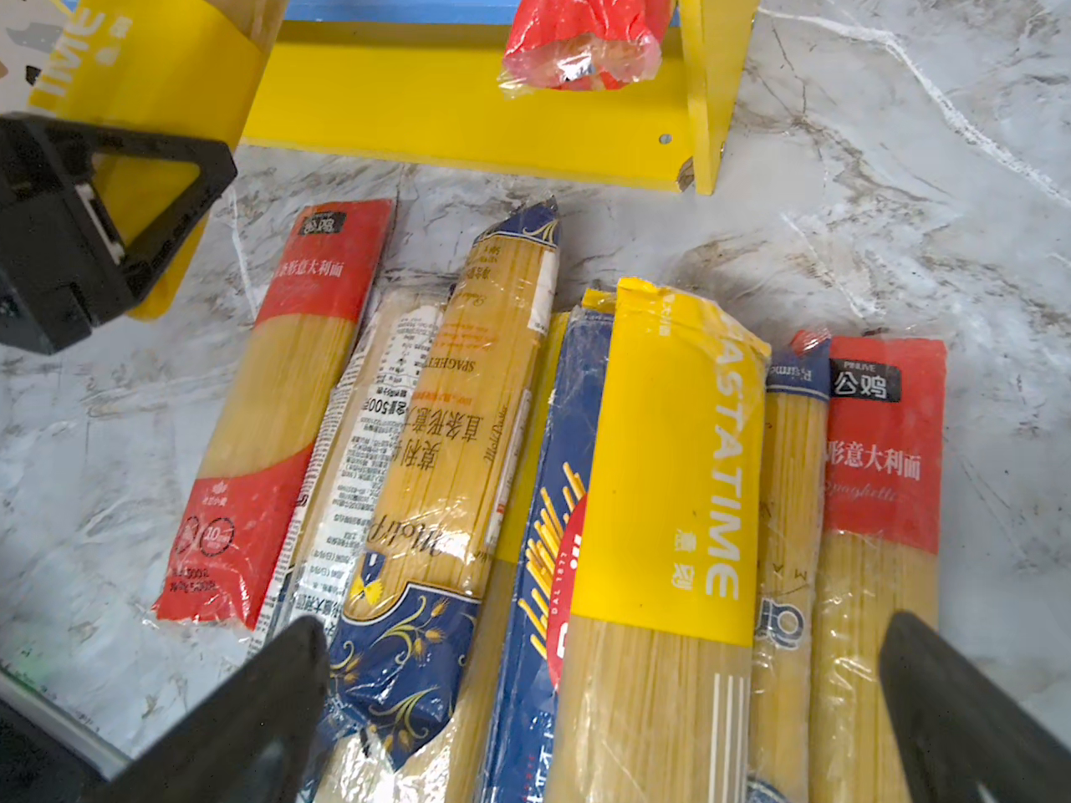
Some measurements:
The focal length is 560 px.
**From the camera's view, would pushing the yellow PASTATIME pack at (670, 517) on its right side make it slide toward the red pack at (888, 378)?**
No

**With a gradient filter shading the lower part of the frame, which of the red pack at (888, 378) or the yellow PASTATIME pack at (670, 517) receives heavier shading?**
The yellow PASTATIME pack

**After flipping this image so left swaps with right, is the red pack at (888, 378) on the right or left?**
Left

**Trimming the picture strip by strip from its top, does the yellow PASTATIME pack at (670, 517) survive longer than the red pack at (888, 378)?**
Yes

